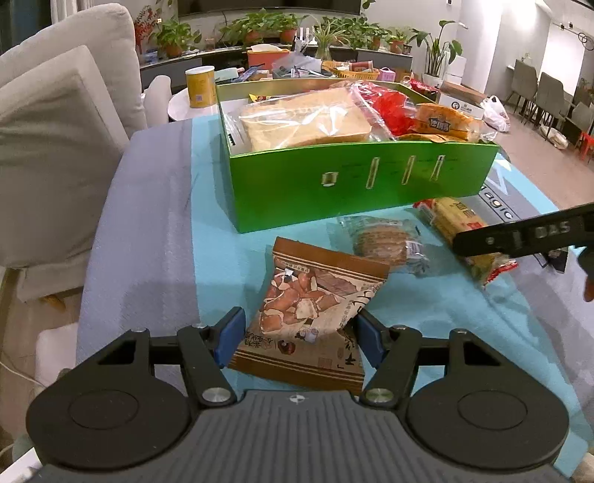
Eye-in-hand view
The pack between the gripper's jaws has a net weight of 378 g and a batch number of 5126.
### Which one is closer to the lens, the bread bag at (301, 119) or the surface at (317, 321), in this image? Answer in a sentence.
Checking the bread bag at (301, 119) against the surface at (317, 321), the one with less depth is the surface at (317, 321).

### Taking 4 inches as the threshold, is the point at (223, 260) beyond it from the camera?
Yes

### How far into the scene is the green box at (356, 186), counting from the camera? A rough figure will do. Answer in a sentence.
The depth of the green box at (356, 186) is 8 inches.

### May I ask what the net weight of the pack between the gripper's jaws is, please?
378 g

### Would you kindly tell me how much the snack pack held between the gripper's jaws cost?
I'm afraid the photo can't tell me what it cost.

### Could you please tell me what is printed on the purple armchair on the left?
The armchair is plain light grey, not purple.

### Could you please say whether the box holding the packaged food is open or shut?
It's open at the top.

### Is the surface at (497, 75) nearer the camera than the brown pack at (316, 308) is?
No

